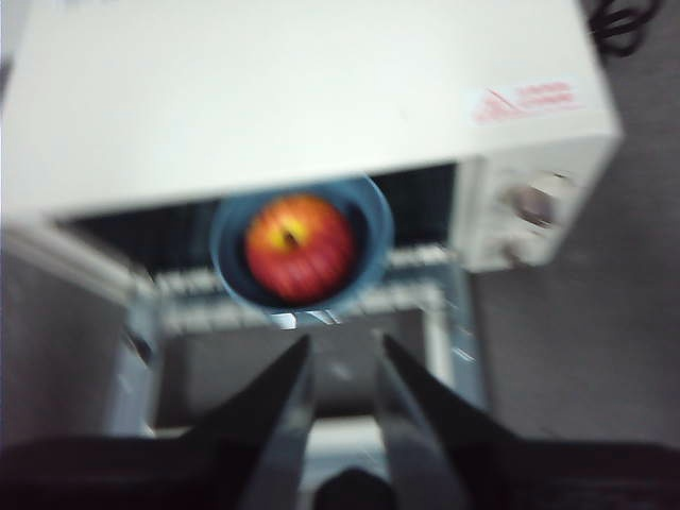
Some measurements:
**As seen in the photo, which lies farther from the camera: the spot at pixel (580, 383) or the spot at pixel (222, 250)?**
spot at pixel (580, 383)

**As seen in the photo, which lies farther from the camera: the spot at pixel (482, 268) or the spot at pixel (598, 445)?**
spot at pixel (482, 268)

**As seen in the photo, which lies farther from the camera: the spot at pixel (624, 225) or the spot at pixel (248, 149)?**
spot at pixel (624, 225)

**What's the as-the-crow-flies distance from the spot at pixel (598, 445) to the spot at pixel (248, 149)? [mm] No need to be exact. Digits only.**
234

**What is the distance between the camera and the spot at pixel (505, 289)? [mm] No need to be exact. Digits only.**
415

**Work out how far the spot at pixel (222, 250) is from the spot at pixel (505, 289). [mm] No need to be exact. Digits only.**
241

